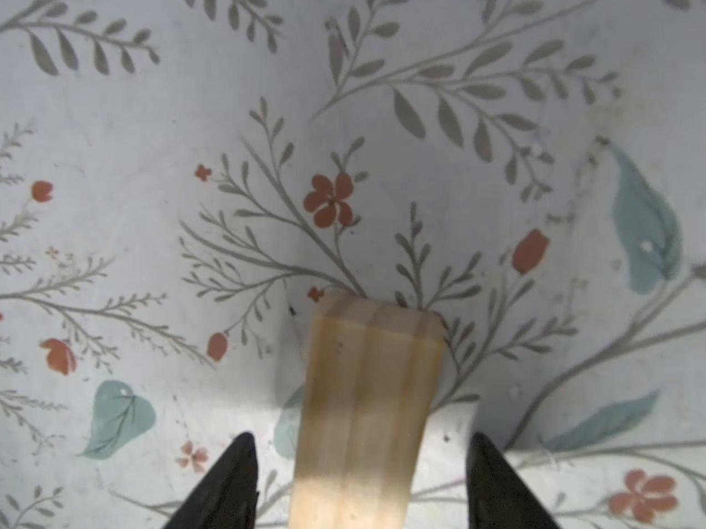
The spot at pixel (512, 6) lies at roughly 7.3 cm from the camera.
Of the two, the spot at pixel (587, 166) and the spot at pixel (63, 275), the farther is the spot at pixel (63, 275).
The estimated depth of the spot at pixel (279, 519) from the camera is 12.1 cm.
